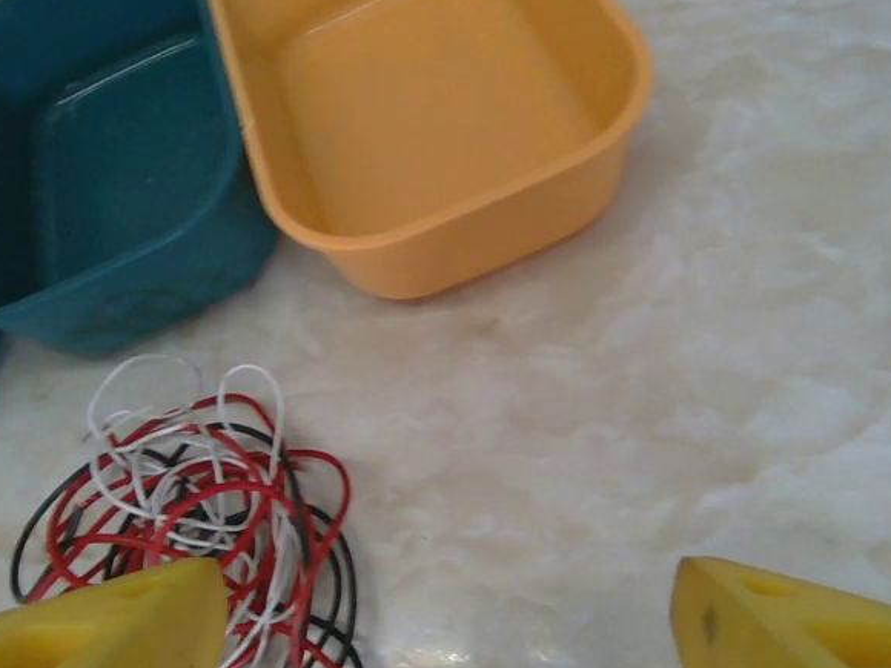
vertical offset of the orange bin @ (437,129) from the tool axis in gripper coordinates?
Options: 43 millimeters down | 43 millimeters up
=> 43 millimeters up
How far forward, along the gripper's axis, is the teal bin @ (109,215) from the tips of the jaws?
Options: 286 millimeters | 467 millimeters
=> 286 millimeters
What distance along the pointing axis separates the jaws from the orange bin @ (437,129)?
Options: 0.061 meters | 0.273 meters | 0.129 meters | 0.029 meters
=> 0.273 meters
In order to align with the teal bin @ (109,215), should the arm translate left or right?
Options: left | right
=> left
